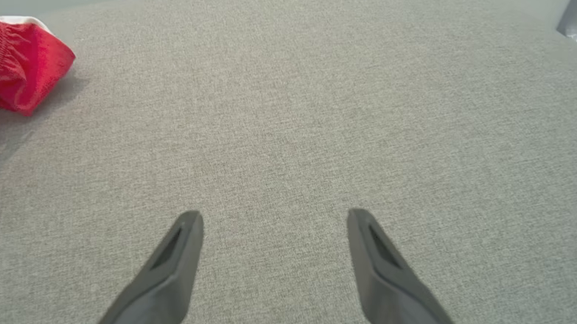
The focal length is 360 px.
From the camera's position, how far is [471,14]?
380mm

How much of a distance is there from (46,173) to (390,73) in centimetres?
26.3

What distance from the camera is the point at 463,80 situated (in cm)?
29.9

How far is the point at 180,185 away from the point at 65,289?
3.39 inches

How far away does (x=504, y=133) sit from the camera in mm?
261

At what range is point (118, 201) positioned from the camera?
215mm

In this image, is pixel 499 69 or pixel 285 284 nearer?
pixel 285 284

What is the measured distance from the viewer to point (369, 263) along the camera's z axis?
86 millimetres

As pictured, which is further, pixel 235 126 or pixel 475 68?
pixel 475 68

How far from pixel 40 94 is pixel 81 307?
16.5 centimetres

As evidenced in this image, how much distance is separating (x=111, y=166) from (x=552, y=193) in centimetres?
27.9

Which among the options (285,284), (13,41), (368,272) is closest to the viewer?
(368,272)

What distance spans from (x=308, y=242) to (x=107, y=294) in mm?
113

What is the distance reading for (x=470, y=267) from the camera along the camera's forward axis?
0.202 metres

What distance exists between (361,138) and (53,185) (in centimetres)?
20.4

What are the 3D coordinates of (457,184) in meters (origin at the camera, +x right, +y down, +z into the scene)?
(0.104, 0.014, 0.233)

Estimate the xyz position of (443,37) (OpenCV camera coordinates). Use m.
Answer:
(0.138, -0.110, 0.344)

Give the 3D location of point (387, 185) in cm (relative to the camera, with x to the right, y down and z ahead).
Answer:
(6.1, 1.5, 23.0)

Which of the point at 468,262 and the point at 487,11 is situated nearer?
the point at 468,262

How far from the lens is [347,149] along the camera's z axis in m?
0.248

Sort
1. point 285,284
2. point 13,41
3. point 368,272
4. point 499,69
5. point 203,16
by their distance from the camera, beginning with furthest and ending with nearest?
point 203,16, point 499,69, point 13,41, point 285,284, point 368,272

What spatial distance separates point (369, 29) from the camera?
352 mm

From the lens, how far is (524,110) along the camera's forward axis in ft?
0.913
